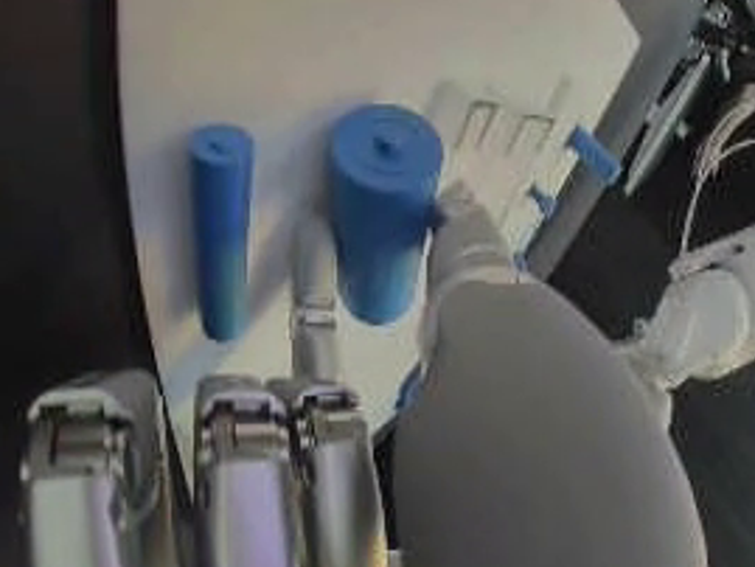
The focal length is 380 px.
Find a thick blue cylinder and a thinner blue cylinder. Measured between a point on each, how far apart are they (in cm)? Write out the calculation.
Thick blue cylinder: pixel (383, 197), depth ≈ 10.2 cm
Thinner blue cylinder: pixel (220, 228), depth ≈ 8.1 cm
Gap across the image ≈ 3.9 cm
Depth gap = 10.2 − 8.1 = 2.1 cm
Total distance = √(gap across the image² + depth gap²) = √(3.9² + 2.1²) = 4.4 cm
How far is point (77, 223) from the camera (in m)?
0.072
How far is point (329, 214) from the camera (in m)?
0.130
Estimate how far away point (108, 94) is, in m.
0.061
